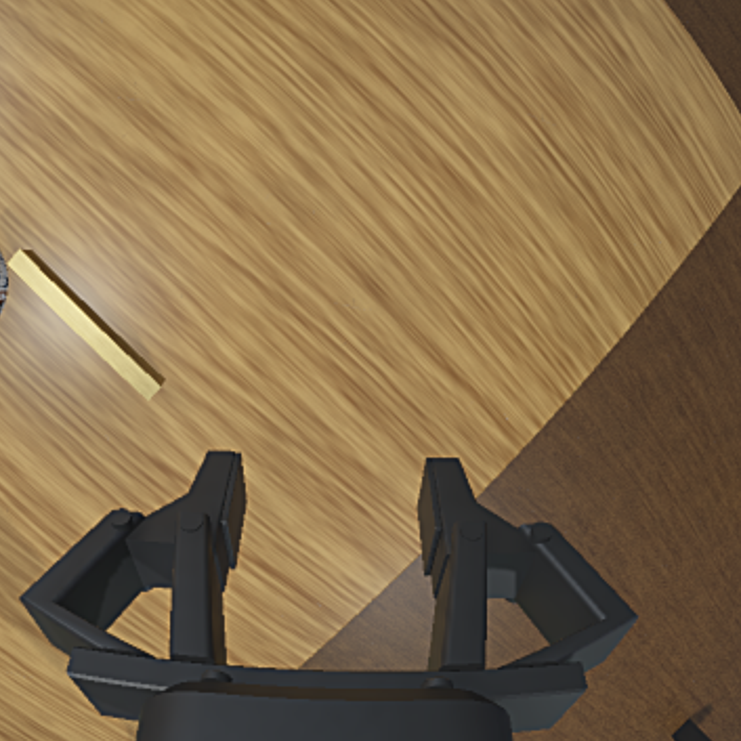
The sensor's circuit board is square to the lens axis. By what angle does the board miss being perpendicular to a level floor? 73 deg
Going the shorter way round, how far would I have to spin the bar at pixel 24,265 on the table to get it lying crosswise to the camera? 47 deg
